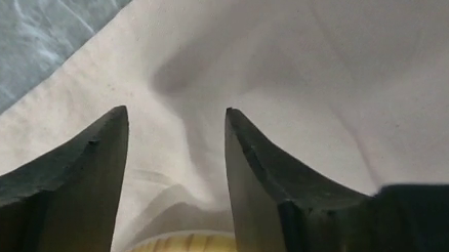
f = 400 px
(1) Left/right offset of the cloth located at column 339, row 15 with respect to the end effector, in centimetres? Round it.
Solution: Right: 6 cm
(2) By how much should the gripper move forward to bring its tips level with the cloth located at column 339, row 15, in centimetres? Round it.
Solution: ~3 cm
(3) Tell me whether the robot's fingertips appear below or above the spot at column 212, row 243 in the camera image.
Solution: Above
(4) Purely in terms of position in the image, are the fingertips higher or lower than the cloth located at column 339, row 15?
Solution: Lower
